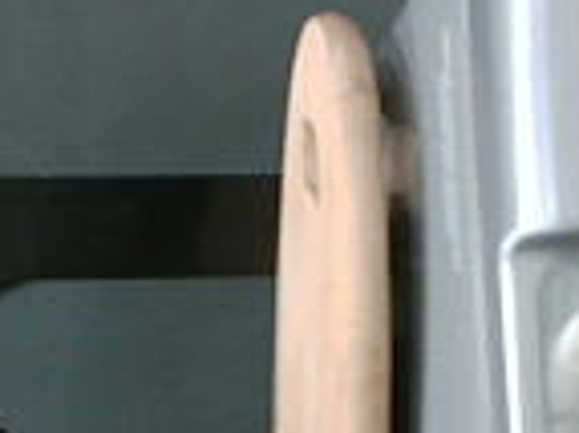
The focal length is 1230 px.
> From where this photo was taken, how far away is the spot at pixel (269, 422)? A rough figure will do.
50 centimetres.
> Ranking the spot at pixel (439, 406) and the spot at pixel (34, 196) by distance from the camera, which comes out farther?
The spot at pixel (34, 196).
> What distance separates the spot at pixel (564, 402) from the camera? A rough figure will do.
22 centimetres.
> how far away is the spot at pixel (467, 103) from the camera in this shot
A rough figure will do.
24 centimetres.
